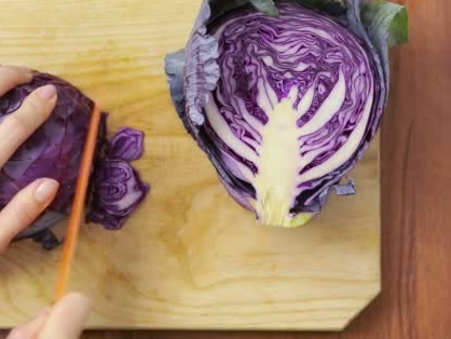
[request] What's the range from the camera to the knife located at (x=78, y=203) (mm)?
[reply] Around 743 mm.
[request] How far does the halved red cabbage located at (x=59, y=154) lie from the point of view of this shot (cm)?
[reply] Around 72.5 cm.
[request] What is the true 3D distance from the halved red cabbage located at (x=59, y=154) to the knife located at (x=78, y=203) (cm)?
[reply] Around 4.0 cm.
